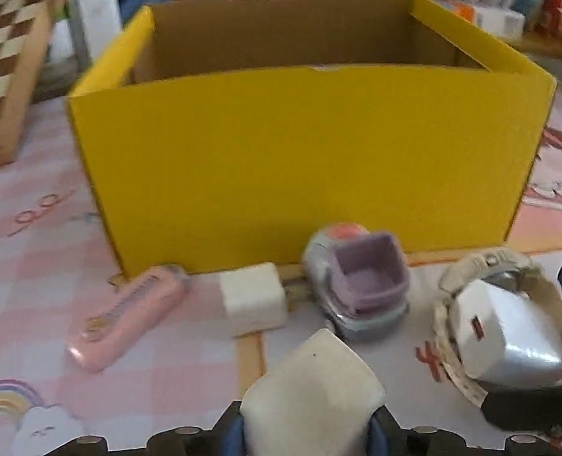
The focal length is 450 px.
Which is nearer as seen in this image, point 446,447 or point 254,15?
point 446,447

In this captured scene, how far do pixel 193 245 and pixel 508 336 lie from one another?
0.165 metres

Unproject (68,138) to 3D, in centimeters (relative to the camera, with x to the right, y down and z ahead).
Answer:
(-21.0, -9.5, 41.2)

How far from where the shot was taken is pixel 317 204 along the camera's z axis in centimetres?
23.3

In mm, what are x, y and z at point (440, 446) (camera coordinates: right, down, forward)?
(34, 45, 83)

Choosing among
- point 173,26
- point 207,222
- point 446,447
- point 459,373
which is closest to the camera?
point 446,447

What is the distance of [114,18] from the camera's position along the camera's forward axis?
0.466 m

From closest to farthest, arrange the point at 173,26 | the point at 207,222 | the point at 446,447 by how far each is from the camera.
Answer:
the point at 446,447, the point at 207,222, the point at 173,26

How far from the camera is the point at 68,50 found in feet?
1.787

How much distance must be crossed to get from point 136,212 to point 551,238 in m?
0.266

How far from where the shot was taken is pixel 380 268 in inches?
8.33

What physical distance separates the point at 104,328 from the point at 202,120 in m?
0.112

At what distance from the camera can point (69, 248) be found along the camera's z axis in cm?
28.5

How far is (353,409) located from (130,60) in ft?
0.839

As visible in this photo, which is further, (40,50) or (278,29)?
(40,50)

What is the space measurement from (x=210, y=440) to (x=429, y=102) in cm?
17.3

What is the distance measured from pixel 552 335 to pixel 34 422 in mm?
256

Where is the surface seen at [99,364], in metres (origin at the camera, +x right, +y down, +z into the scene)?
(-0.093, 0.065, 0.208)

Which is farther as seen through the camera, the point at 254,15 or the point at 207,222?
the point at 254,15

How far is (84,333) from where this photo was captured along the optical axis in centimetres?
20.9

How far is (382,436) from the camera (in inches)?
3.98

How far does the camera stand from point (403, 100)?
19.8 centimetres

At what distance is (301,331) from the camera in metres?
0.225
